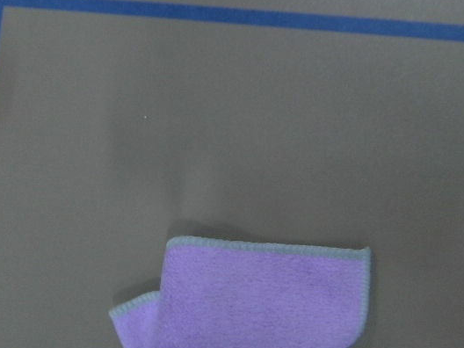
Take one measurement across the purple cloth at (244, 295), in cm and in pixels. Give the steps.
Actual size ≈ 13.2 cm
Edges: (144, 295), (367, 295)
Apparent size = 367 - 144 = 223 px
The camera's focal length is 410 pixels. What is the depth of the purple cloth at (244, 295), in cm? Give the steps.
Depth = focal length · actual size / apparent size = 410 · 13.2 / 223 = 24.3 cm
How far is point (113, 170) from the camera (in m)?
0.26
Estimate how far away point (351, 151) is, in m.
0.24
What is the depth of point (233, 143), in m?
0.25
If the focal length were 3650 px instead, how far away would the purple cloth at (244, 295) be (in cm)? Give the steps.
Depth = focal length · actual size / apparent size = 3650 · 13.2 / 223 = 216.1 cm
